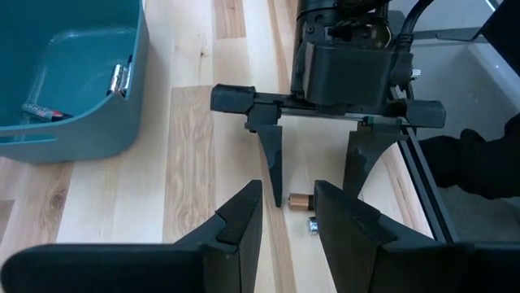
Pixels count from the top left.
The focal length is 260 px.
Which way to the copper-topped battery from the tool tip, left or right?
right
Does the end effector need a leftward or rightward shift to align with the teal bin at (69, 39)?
left
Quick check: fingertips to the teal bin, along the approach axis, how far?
roughly 0.248 m
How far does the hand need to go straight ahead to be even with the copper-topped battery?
roughly 0.108 m
